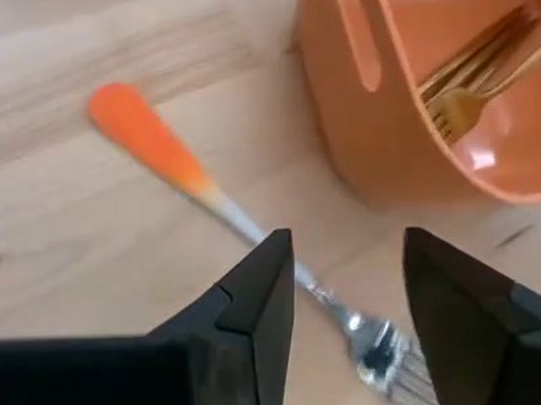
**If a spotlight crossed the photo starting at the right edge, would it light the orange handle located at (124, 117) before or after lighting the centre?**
after

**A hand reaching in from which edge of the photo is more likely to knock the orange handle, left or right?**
left

